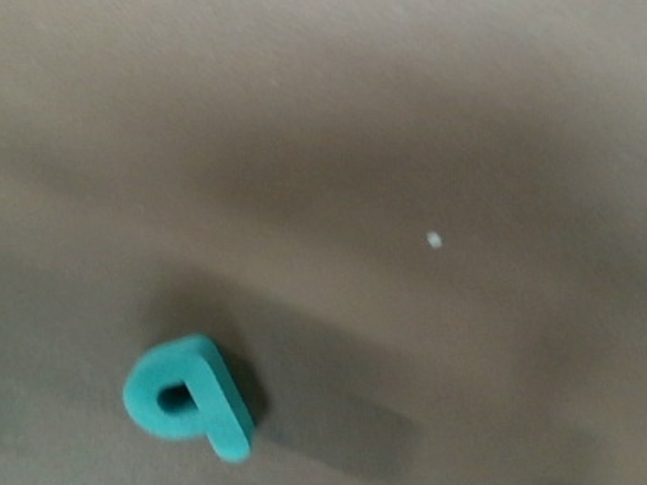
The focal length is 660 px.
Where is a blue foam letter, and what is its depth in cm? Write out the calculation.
Location: (181, 394)
Endpoints: (143, 430), (235, 386)
Apparent size = sqrt((235 - 143)^2 + (430 - 386)^2) = 102 px
Real size ≈ 2.5 cm
Depth = focal length * real size / apparent size = 660 * 2.5 / 102 = 16.2 cm
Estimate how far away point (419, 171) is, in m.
0.137
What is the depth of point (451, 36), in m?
0.126
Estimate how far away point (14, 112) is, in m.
0.140
